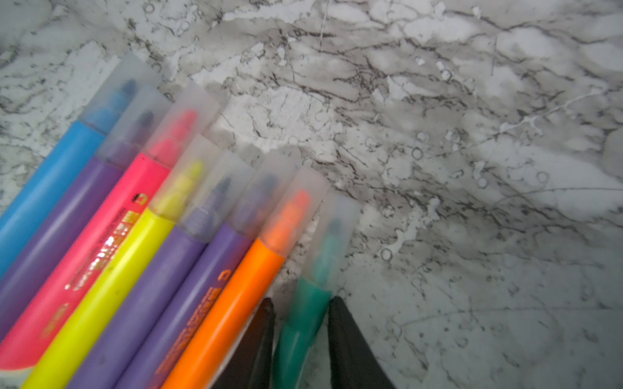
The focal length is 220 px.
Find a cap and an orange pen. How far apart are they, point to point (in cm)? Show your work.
Cap: pixel (215, 193), depth ≈ 9.3 cm
Orange pen: pixel (195, 369), depth ≈ 8.2 cm
Difference in the image plane ≈ 6.2 cm
Depth difference = 9.3 − 8.2 = 1.1 cm
Distance = √(difference in the image plane² + depth difference²) = √(6.2² + 1.1²) = 6.3 cm
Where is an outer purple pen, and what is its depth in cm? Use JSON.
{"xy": [48, 245], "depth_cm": 8.5}
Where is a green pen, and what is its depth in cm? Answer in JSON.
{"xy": [340, 208], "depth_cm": 10.1}
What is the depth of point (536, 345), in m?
0.097
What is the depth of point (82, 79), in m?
0.107
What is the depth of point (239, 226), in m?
0.093
